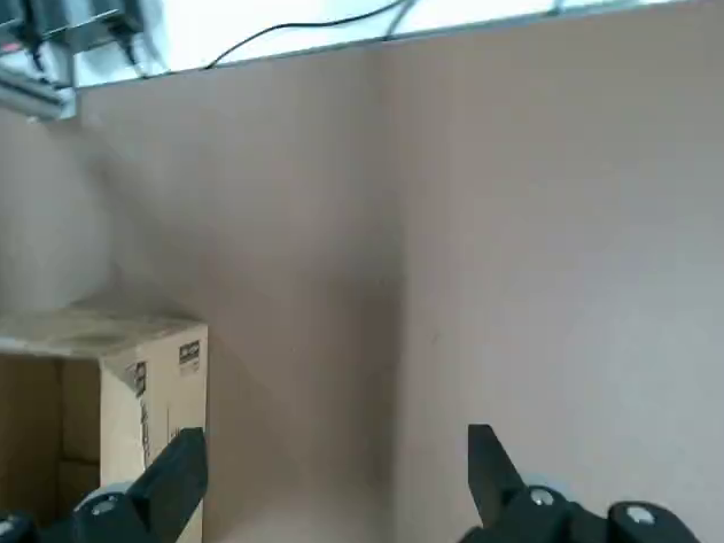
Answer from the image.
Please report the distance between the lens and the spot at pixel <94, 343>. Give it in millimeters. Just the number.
474

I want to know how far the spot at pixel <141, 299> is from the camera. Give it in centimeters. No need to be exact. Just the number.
64

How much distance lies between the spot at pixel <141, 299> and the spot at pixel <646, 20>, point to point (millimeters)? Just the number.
733

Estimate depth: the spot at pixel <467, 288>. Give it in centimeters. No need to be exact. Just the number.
55

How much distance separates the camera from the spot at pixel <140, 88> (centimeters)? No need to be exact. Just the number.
62

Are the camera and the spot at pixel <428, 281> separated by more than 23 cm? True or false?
true

